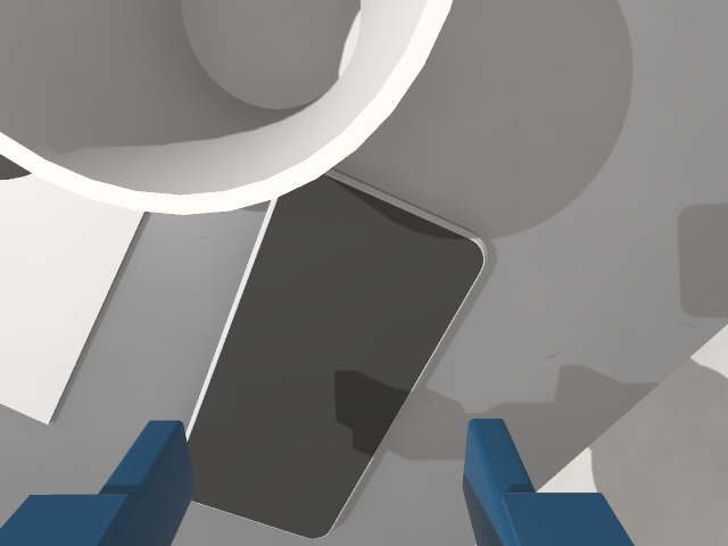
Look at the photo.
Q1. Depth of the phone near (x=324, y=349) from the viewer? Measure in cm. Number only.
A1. 15.7

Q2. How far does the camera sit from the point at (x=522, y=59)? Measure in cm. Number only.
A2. 12.9

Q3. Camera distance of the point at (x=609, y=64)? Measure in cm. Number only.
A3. 12.9

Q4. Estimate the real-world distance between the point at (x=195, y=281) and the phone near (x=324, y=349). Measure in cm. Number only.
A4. 5.4

